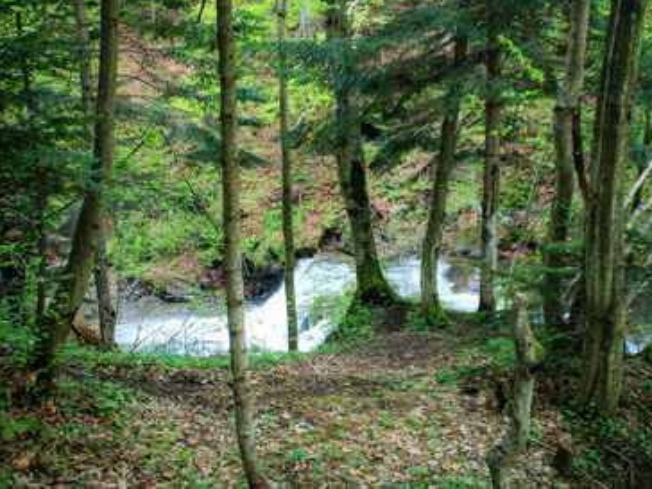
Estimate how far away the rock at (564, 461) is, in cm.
388.5
